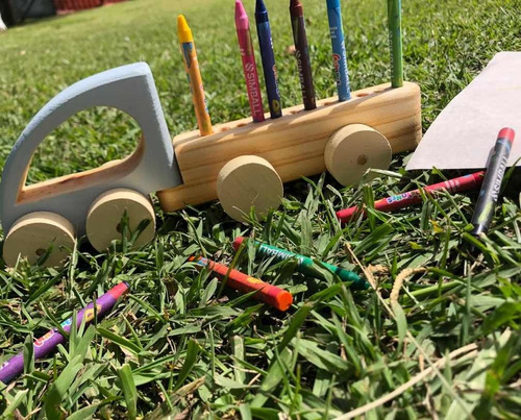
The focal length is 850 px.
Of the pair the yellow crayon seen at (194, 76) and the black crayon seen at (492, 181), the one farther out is the yellow crayon.
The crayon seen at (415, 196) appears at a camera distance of forty-eight centimetres.
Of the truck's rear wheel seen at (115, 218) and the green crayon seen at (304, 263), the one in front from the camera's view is the green crayon.
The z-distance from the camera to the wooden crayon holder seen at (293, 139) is fifty-three centimetres.
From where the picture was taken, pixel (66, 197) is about fifty-three centimetres away.
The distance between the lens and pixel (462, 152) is forty-nine centimetres.
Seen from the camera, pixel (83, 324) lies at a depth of forty-five centimetres.
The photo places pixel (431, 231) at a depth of forty-five centimetres.
